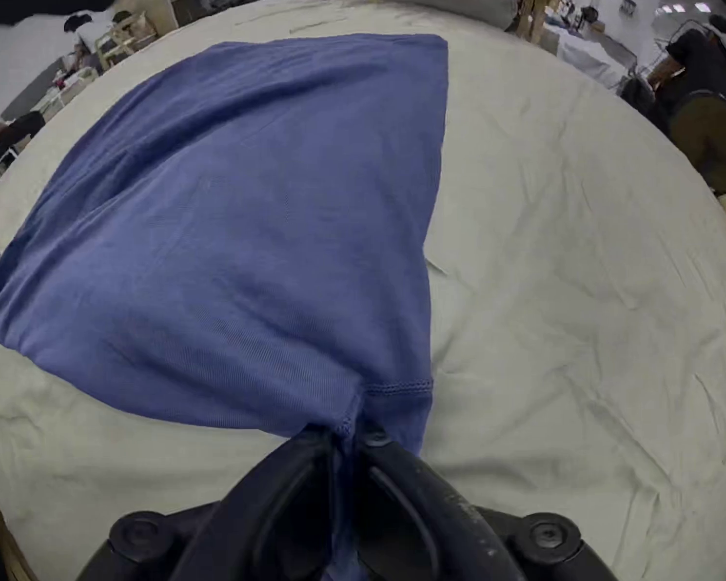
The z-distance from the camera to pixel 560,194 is 139 mm.
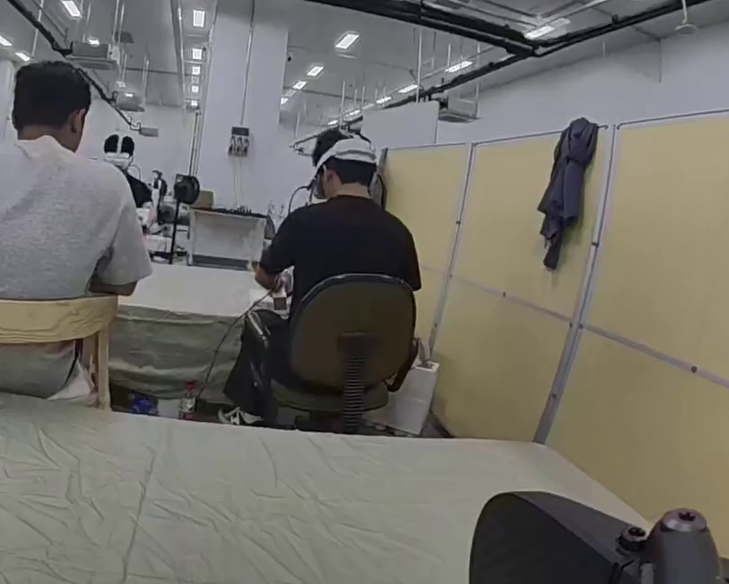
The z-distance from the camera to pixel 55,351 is 993 mm.
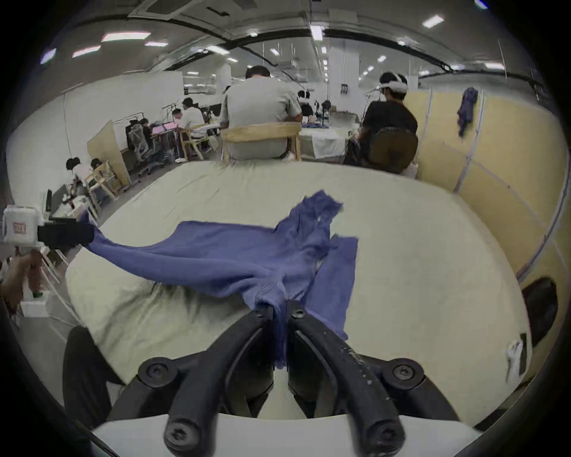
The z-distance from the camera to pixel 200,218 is 532 mm.
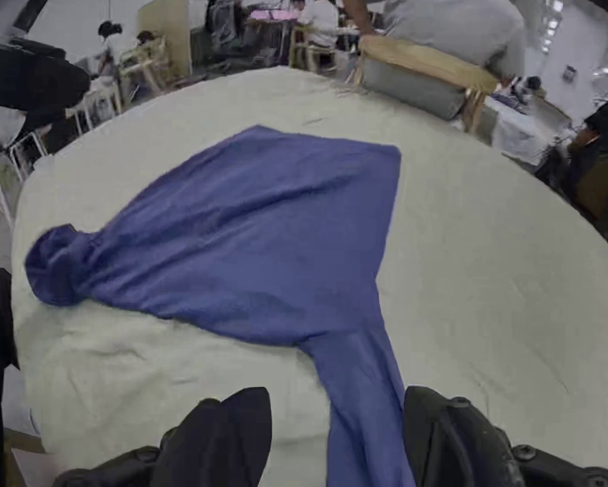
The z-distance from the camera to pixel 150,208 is 345 mm.
